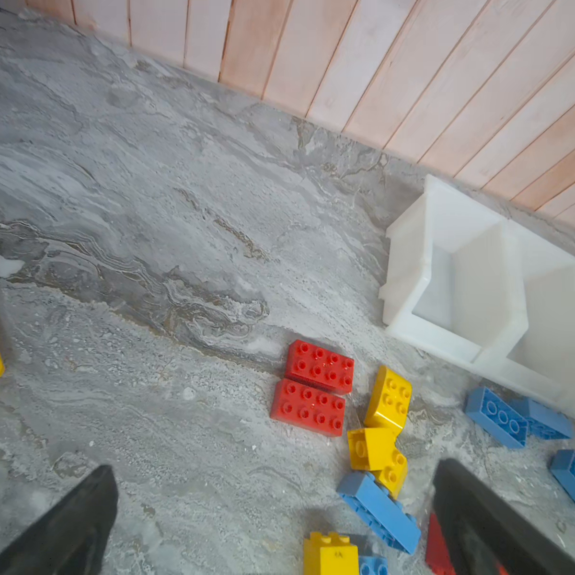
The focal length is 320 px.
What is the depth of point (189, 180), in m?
0.361
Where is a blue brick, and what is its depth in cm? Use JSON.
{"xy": [369, 500], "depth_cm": 26.4}
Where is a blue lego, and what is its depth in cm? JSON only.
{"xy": [488, 410], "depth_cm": 35.1}
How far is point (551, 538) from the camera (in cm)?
34.6
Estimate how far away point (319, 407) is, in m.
0.293
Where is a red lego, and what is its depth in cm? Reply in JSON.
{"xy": [315, 366], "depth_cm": 30.2}
